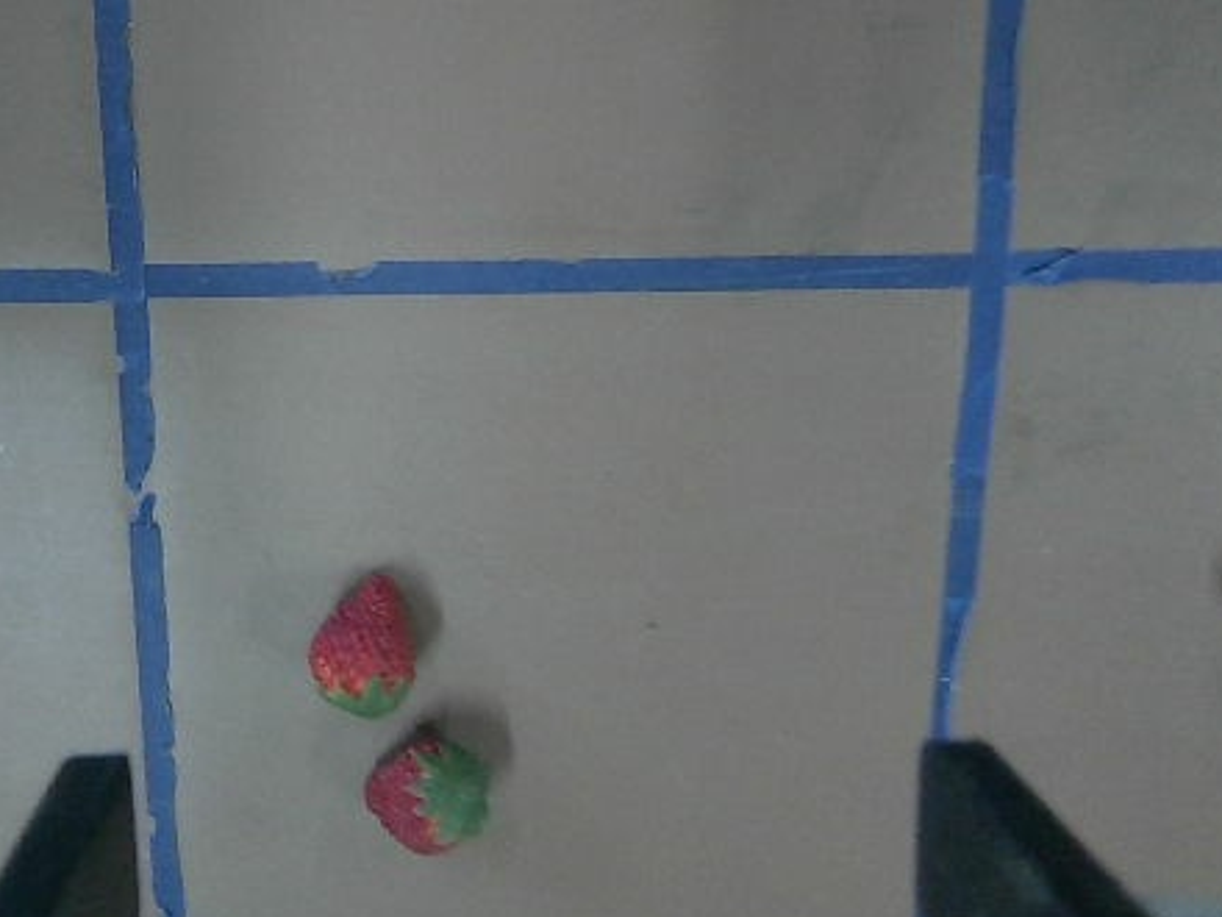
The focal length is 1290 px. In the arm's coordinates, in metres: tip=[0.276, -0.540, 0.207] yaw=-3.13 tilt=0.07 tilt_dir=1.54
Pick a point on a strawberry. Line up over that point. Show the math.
Strawberry: at (365, 654)
Spot straight below the gripper: (471, 387)
Error right in the image: about -0.032 m
Error up in the image: about -0.072 m
Image right, in the arm's axes = (cos(yaw), sin(yaw)) = (cos(-3.13), sin(-3.13)) = (-1.000, -0.012)
Image up, in the arm's axes = (-sin(yaw), cos(yaw)) = (0.012, -1.000)
Move = error right * image right + error up * image up = -0.032 * (-1.000, -0.012) + (-0.072) * (0.012, -1.000) = (0.031, 0.072) m
New position = tip + move = (0.276, -0.540) + (0.031, 0.072) = (0.307, -0.468) m
Length of the move = sqrt(0.031^2 + 0.072^2) = 0.078 m
Already lined up (within 0.02 m)? 0.078 >= 0.02, so no
